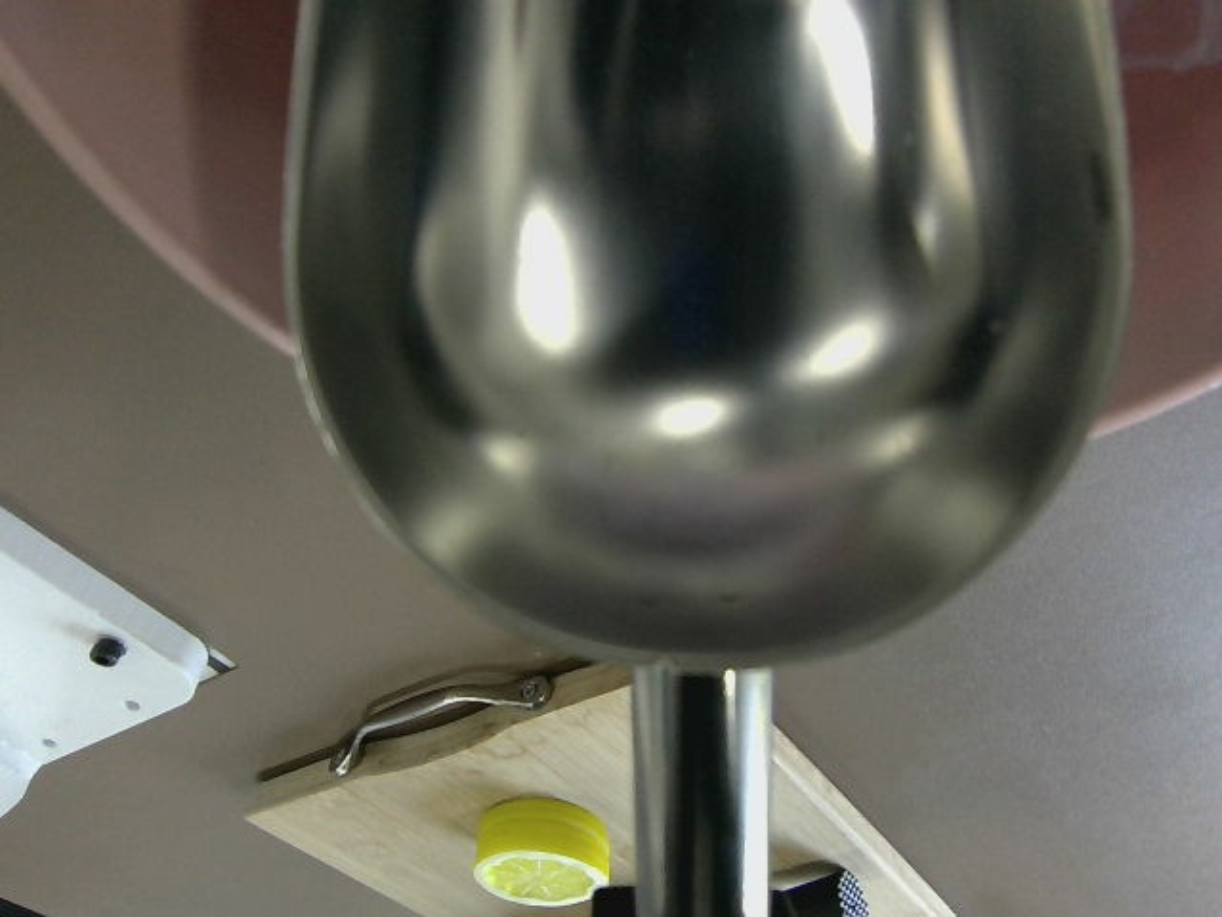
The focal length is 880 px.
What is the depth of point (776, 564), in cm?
9.8
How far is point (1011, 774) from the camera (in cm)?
38.1
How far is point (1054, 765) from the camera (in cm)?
37.5
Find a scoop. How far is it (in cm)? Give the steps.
Location: (711, 310)
Edges: (340, 457), (1070, 457)
Span in the image = 1070 - 340 = 730 px
True span: about 8.3 cm
Distance = focal length * true span / span in the image = 880 * 8.3 / 730 = 10.0 cm
